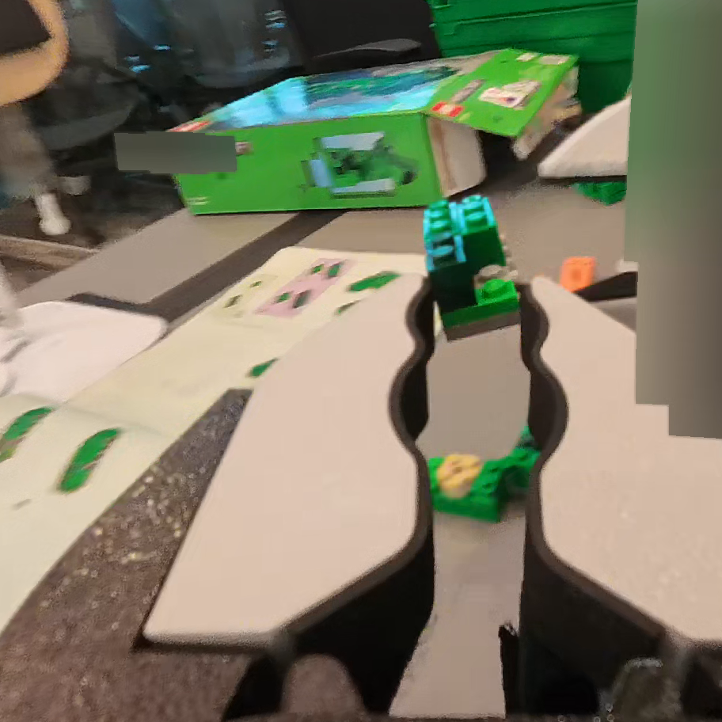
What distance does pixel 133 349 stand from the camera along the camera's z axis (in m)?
0.425

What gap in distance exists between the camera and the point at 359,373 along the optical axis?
0.100m

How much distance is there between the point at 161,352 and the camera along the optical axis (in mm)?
414

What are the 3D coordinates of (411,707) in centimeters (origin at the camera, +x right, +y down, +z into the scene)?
(1.7, 10.0, 19.1)

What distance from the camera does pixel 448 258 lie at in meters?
0.122

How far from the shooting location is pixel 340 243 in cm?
49.3

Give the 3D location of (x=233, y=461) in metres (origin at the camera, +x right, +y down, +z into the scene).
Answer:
(-0.015, 0.012, 0.088)

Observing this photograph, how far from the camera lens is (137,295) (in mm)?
505

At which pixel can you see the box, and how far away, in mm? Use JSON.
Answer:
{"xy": [343, 144], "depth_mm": 510}

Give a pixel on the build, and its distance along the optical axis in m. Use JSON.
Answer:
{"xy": [461, 251], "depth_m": 0.125}

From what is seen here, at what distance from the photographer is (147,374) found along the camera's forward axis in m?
0.395

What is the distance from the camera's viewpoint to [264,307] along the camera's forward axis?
0.429 metres
